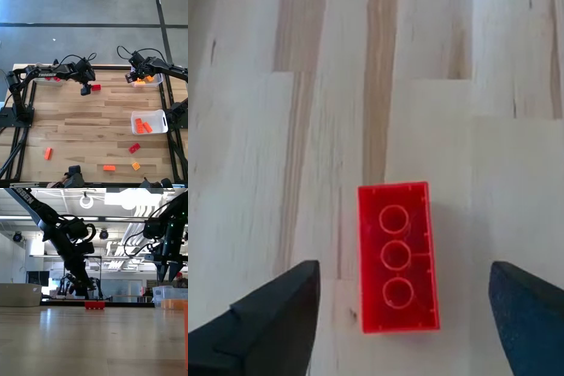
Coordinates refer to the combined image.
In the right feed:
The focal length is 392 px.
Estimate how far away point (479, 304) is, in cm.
18.2
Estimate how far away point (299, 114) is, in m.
0.22
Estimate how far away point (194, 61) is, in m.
0.24
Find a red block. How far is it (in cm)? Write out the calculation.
Position in the image: (398, 257)
Opposite edges: (393, 185), (401, 330)
Apparent span = sqrt((401 - 393)^2 + (330 - 185)^2) = 145 px
Real span ≈ 6.3 cm
Depth = focal length * real span / apparent span = 392 * 6.3 / 145 = 17.0 cm
